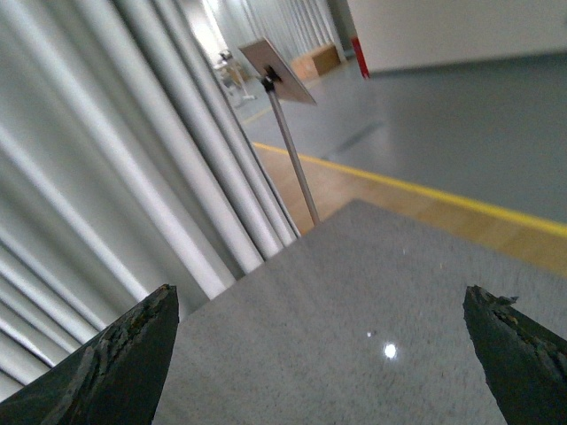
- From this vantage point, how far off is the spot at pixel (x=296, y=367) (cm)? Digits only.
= 41.6
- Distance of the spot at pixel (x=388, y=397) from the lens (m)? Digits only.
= 0.340
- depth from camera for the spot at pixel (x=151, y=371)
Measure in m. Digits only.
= 0.084
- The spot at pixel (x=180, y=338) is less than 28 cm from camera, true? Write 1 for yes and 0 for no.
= 0
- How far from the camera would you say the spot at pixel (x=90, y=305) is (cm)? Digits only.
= 50.4
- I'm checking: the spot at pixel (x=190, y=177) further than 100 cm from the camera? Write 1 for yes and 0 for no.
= 0
